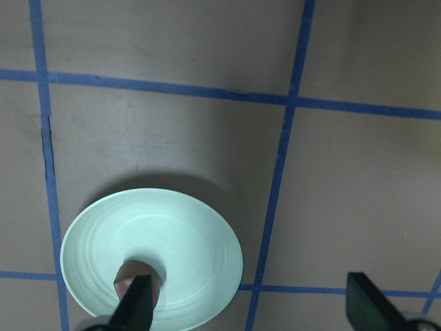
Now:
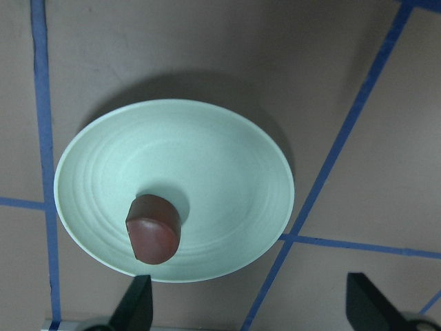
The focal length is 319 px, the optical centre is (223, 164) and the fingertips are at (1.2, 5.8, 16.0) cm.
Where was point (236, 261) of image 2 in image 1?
[210, 311]
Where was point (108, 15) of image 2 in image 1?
[91, 139]
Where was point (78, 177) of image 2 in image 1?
[78, 251]
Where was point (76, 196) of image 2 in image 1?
[77, 266]
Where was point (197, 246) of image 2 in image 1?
[178, 301]
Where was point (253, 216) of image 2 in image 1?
[218, 271]
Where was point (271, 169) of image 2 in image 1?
[222, 231]
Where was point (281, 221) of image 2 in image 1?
[238, 272]
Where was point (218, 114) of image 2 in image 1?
[172, 195]
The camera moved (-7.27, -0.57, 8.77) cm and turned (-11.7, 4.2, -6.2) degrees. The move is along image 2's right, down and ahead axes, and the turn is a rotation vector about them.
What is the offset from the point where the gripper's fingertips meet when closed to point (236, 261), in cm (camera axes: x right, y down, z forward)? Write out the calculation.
Same point in image 1: (210, 311)
Lens distortion: small
With the camera's turn undone = (210, 311) rotated by (11.7, -4.2, 6.2) degrees = (177, 235)
Shift in x = 177 - 236 = -59 px
Pixels from centre = 177 - 223 = -46 px
Depth = (focal length * move right - pixels from centre * move ahead) / shift = (319 * (-7.27) - (-46) * 8.77) / (-59) = (-2319.13 - (-403.42)) / (-59) = -1915.71 / (-59) = 32.5 cm
Right of the camera = (x - centre x) * depth / focal length = (236 - 223) * 32.5 / 319 = 1.3 cm
Down from the camera = (y - centre y) * depth / focal length = (261 - 164) * 32.5 / 319 = 9.9 cm
Offset = (right, down, depth) - fingertips = (1.3, 9.9, 32.5) - (1.2, 5.8, 16.0) = (0.1, 4.1, 16.5) cm
Between the fingers? no
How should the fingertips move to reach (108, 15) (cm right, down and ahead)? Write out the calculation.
Same point in image 1: (91, 139)
Lens distortion: small
With the camera's turn undone = (91, 139) rotated by (11.7, -4.2, 6.2) degrees = (64, 53)
Shift in x = 64 - 108 = -44 px
Pixels from centre = 64 - 223 = -159 px
Depth = (focal length * move right - pixels from centre * move ahead) / shift = (319 * (-7.27) - (-159) * 8.77) / (-44) = (-2319.13 - (-1394.43)) / (-44) = -924.7 / (-44) = 21.0 cm
Right of the camera = (x - centre x) * depth / focal length = (108 - 223) * 21.0 / 319 = -7.6 cm
Down from the camera = (y - centre y) * depth / focal length = (15 - 164) * 21.0 / 319 = -9.8 cm
Offset = (right, down, depth) - fingertips = (-7.6, -9.8, 21.0) - (1.2, 5.8, 16.0) = (-8.8, -15.6, 5.0) cm
Between the fingers? no
